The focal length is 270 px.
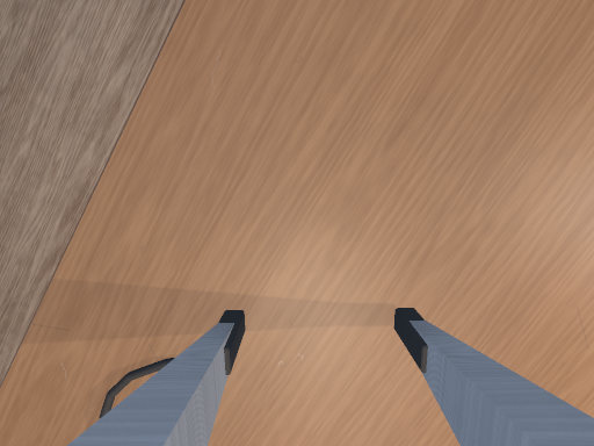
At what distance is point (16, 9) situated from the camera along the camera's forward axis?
818 mm

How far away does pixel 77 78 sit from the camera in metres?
0.853

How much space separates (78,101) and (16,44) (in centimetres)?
23.4

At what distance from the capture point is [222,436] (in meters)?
0.154

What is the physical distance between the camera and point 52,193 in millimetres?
913

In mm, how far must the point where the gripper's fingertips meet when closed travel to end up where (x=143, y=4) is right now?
1095

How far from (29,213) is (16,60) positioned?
1.574 ft

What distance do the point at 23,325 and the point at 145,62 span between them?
1.040 m

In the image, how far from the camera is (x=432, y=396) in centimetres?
15.1

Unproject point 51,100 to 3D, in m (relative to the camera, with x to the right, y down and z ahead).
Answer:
(-0.784, -0.391, 0.863)

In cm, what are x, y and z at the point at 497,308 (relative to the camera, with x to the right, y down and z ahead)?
(10.5, 4.5, 14.2)

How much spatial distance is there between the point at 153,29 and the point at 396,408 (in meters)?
1.094

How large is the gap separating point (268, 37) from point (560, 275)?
0.185 metres

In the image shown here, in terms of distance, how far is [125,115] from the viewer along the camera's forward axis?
87.3cm

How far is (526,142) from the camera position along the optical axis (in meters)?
0.128

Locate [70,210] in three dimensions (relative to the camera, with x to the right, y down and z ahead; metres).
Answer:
(-0.776, -0.042, 0.924)

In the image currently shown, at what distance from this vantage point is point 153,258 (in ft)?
0.445

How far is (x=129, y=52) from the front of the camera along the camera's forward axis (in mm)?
842

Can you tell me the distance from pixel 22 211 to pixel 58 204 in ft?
0.419
